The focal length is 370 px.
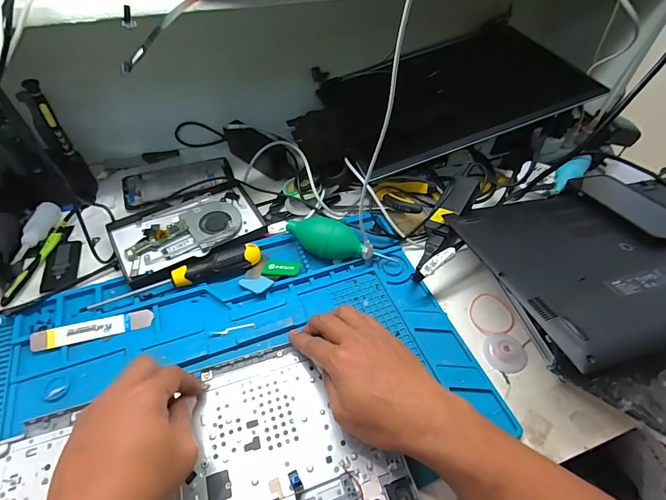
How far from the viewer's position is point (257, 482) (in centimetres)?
32.6

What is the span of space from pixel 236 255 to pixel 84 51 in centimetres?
35.2

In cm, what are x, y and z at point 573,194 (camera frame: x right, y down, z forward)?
(34.8, -8.1, 54.1)

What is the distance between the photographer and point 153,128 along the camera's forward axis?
600mm

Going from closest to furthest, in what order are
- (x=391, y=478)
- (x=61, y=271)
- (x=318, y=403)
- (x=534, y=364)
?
(x=391, y=478) → (x=318, y=403) → (x=534, y=364) → (x=61, y=271)

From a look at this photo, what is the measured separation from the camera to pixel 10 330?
406 millimetres

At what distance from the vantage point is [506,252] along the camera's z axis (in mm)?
427

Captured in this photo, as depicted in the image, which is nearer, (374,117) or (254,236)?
(254,236)

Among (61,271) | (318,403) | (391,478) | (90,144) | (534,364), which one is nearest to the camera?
(391,478)

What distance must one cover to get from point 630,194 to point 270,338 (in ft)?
1.796

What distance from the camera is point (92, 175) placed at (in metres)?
0.561

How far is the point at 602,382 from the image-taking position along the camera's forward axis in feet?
1.186

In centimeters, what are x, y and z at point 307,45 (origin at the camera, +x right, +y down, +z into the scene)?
(-4.1, -32.9, 60.1)

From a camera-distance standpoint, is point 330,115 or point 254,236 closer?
point 254,236

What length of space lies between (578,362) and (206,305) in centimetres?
37.9

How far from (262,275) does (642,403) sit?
1.336 ft

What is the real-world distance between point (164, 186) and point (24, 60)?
0.217 metres

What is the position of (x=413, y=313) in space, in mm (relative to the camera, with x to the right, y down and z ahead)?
(95, 75, 442)

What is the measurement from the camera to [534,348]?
1.369ft

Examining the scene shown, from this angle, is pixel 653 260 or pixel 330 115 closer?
pixel 653 260

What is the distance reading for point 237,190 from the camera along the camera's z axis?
54.7 cm

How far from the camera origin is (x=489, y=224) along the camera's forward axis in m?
0.474

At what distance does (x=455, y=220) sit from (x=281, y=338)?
256 mm
